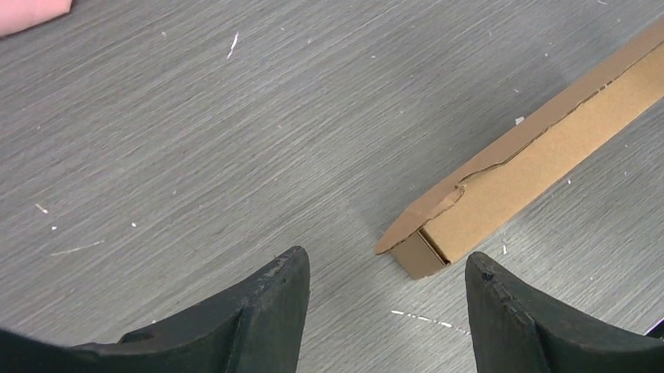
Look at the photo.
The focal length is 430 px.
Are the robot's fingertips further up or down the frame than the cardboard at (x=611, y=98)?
down
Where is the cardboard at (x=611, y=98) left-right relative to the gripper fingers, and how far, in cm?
right by 11 cm
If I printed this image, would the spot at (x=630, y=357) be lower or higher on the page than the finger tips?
lower
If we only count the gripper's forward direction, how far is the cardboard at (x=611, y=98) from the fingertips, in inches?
4 in
